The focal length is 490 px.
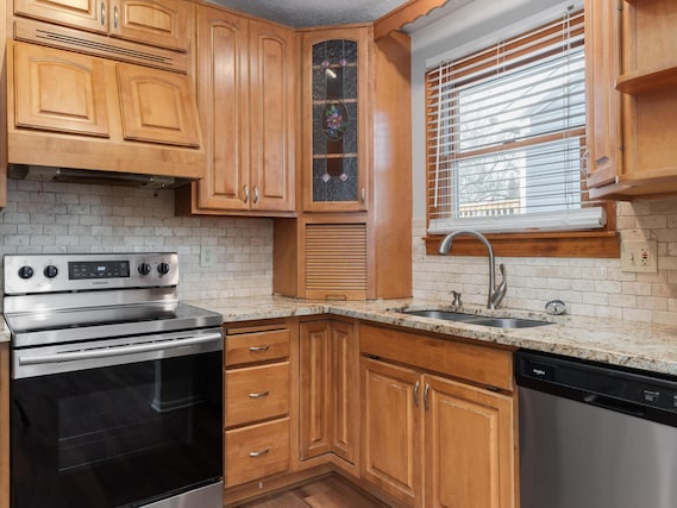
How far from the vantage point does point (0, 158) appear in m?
1.95

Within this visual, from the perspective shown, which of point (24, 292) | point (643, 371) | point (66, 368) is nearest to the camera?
point (643, 371)

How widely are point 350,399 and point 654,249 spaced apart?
4.82ft

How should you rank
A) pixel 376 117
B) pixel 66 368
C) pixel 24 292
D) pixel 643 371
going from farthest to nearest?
1. pixel 376 117
2. pixel 24 292
3. pixel 66 368
4. pixel 643 371

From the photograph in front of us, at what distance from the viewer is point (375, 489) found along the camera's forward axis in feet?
7.67

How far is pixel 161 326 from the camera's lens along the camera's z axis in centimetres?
200

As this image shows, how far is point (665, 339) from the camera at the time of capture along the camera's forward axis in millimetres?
1609

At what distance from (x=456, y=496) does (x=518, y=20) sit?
215 centimetres

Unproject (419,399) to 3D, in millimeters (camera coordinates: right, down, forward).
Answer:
(335, 602, 2051)

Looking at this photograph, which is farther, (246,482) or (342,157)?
(342,157)

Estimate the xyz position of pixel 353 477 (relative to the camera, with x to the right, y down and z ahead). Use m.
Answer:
(0.08, 1.11, 2.44)

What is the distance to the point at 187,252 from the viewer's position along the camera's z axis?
2749mm

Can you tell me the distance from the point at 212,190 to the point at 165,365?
0.94 m

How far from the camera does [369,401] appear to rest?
2328 millimetres

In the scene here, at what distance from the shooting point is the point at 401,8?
8.53ft

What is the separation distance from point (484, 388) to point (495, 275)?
0.80m

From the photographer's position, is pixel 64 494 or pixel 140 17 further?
pixel 140 17

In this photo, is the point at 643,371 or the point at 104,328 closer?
the point at 643,371

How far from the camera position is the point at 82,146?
2.00 meters

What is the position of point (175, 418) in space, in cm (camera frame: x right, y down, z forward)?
(-68, 69, 204)

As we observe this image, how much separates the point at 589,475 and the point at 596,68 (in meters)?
1.30

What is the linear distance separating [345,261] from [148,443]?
4.53 ft

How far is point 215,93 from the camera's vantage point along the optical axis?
2539 mm
